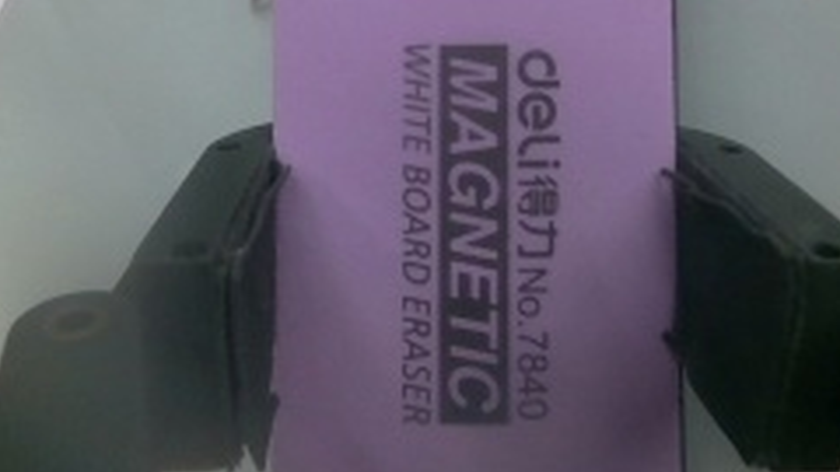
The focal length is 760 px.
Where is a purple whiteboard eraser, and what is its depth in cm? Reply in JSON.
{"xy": [477, 375], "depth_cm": 8.7}
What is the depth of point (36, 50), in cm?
21.7
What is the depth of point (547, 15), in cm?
8.8
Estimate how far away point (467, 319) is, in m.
0.088
